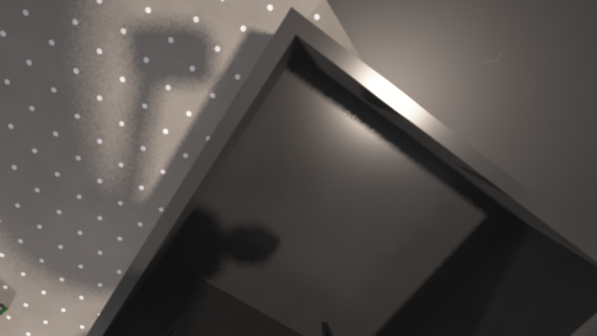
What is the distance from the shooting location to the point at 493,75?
200 millimetres

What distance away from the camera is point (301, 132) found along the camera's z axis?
20.6 centimetres

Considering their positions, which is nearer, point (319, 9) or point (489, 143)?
point (319, 9)

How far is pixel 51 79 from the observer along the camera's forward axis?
0.198 meters

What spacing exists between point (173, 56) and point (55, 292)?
213mm

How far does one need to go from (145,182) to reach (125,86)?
0.220 ft

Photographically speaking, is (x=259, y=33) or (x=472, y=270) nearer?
(x=259, y=33)

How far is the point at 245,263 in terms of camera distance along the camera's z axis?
234mm

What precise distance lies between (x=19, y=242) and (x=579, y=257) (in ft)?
1.238

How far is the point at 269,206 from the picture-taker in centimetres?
22.1

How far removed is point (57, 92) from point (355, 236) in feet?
0.752

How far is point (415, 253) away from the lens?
233mm

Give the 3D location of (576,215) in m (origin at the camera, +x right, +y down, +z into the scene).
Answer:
(0.211, 0.036, 0.229)

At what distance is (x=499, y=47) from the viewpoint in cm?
19.5

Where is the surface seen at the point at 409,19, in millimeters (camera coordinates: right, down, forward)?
(70, -94, 190)

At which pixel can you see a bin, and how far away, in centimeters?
(349,221), 22.5 centimeters

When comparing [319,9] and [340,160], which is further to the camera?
[340,160]

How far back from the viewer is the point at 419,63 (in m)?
0.197
